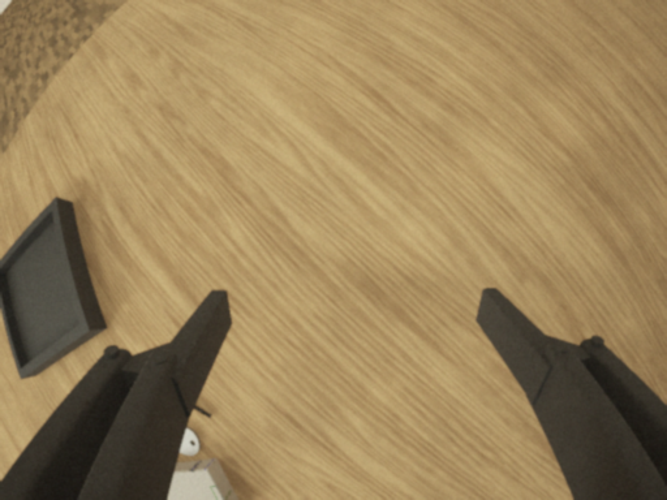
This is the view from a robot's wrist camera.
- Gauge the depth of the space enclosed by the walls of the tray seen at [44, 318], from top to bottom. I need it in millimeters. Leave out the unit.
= 11
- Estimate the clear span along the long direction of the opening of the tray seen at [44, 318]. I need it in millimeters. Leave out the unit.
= 99
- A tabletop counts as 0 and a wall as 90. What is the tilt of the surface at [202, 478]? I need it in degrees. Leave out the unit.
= 1
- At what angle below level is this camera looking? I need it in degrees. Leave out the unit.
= 83
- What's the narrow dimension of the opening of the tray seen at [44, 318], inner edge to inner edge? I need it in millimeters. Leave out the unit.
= 84
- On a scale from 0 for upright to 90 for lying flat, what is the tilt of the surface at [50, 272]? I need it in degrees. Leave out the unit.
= 90
